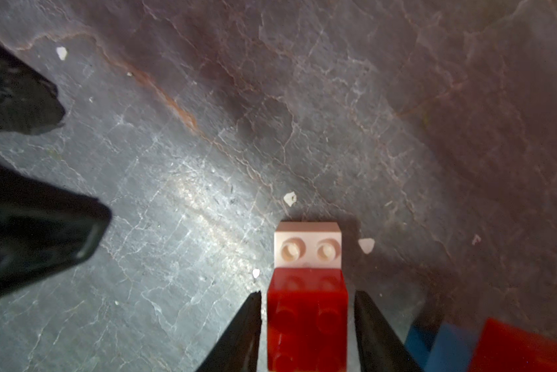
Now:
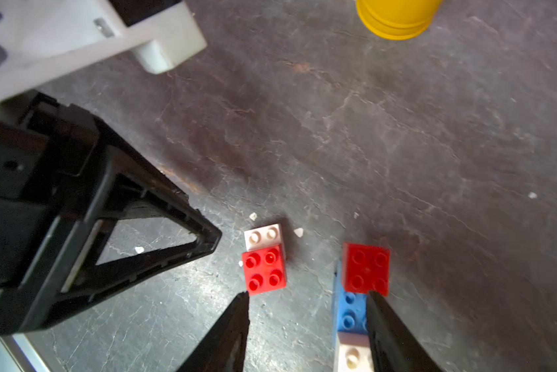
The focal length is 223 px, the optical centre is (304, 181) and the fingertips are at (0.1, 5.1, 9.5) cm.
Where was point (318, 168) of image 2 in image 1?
[429, 137]
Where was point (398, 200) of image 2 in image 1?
out of view
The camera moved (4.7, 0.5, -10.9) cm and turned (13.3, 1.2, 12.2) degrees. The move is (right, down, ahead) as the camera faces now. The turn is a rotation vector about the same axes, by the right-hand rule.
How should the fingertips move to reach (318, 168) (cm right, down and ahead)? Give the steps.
In image 1: (429, 137)
Lens distortion: small
Without the rotation = (429, 137) rotated by (-13.3, -1.2, -12.2) degrees = (413, 165)
Disparity in x = 413 - 318 = 95 px
Pixels from centre = 413 - 304 = 109 px
Depth = (focal length * move right - pixels from centre * move ahead) / disparity = (223 * 4.7 - 109 * (-10.9)) / 95 = (1048.1 - (-1188.1)) / 95 = 2236.2 / 95 = 23.5 cm
Right of the camera ≈ 1.5 cm
Down from the camera ≈ -1.2 cm
Offset = (right, down, depth) - fingertips = (1.5, -1.2, 23.5) - (0.1, 5.1, 9.5) = (1.4, -6.3, 14.0) cm
Is that point where the fingertips would close? no
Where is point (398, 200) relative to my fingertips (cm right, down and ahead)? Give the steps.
In image 1: out of view, so can't triangulate
Estimated depth ≈ 22.7 cm
Right of the camera = (x - centre x) * depth / focal length = (398 - 304) * 22.7 / 223 = 9.6 cm
Down from the camera = (y - centre y) * depth / focal length = (200 - 181) * 22.7 / 223 = 1.9 cm
Offset = (right, down, depth) - fingertips = (9.6, 1.9, 22.7) - (0.1, 5.1, 9.5) = (9.5, -3.2, 13.2) cm
Is that point where the fingertips would close? no
